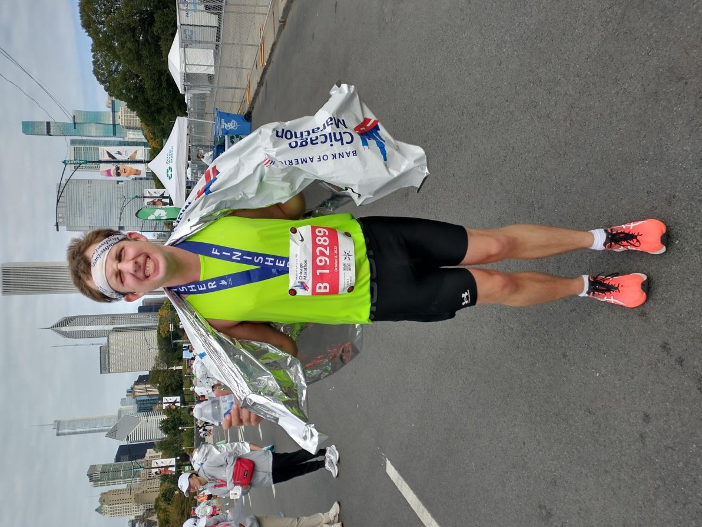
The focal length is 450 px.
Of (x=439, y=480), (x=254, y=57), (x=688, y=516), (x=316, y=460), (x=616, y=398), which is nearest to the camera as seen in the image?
(x=688, y=516)

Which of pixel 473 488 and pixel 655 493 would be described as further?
pixel 473 488

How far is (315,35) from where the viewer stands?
8.68 metres

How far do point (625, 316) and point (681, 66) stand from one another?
1.44 m

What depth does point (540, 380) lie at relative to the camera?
3.36 metres

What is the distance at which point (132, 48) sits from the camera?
21372mm

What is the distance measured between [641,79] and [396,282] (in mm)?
1893

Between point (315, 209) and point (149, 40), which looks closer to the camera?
point (315, 209)

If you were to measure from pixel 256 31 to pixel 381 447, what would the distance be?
39.6 ft

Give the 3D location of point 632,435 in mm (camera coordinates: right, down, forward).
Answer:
(1641, 1000, 2642)

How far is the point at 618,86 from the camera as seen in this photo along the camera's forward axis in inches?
112

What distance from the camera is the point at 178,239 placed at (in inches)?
114

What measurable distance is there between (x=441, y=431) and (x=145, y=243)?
3242mm

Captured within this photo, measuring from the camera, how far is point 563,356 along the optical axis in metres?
3.19

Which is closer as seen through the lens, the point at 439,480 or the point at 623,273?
the point at 623,273

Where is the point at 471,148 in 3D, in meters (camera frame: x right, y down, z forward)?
(1.13, -1.08, 4.26)

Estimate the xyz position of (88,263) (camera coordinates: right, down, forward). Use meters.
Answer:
(-1.64, 0.00, 2.84)

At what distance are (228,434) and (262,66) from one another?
12702 millimetres

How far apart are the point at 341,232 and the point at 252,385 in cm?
120

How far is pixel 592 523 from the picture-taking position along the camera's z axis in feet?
9.26

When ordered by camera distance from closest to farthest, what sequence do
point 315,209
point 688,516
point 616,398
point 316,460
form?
point 688,516
point 616,398
point 315,209
point 316,460

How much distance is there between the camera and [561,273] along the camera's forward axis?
328 cm

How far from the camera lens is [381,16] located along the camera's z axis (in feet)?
19.6
